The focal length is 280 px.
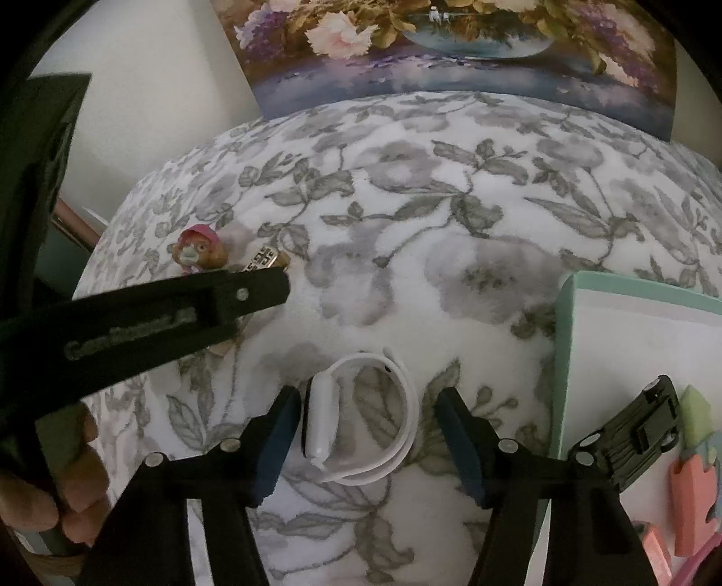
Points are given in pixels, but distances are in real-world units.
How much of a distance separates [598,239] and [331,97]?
34.3cm

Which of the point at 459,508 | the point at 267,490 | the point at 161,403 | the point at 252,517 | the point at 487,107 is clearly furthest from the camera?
the point at 487,107

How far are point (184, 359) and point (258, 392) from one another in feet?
0.265

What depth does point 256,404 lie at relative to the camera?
0.146 meters

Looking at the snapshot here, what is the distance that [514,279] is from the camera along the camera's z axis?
133 millimetres

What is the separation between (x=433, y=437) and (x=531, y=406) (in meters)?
0.049

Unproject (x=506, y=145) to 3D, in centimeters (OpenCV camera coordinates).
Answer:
(11.6, -14.2, 17.4)

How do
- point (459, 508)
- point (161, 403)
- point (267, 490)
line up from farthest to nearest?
1. point (161, 403)
2. point (459, 508)
3. point (267, 490)

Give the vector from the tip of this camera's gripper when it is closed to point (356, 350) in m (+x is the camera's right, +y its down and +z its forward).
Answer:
(-0.006, -0.019, 0.014)

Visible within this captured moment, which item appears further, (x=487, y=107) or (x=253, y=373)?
(x=487, y=107)

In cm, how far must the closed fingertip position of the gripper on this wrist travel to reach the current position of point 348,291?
6.0

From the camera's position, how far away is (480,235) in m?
0.148

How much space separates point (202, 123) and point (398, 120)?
17.06 inches

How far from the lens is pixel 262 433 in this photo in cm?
8.1

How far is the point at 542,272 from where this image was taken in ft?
0.424

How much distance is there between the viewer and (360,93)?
26.6cm

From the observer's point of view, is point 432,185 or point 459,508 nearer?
point 459,508

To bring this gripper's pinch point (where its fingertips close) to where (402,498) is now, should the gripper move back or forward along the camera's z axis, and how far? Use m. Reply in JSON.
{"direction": "back", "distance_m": 0.021}

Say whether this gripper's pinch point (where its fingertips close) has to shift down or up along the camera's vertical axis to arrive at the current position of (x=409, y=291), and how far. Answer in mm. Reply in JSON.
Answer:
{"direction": "up", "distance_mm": 50}

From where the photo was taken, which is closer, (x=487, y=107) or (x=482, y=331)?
(x=482, y=331)

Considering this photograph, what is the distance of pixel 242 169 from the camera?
26.7 centimetres

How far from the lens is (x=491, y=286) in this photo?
0.445 ft

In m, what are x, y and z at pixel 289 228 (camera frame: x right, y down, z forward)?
(-0.057, -0.066, 0.194)

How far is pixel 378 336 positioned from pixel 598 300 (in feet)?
0.397

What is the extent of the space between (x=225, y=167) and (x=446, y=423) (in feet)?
1.211

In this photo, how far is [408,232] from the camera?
162 millimetres

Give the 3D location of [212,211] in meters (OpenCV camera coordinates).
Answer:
(-0.162, -0.112, 0.247)
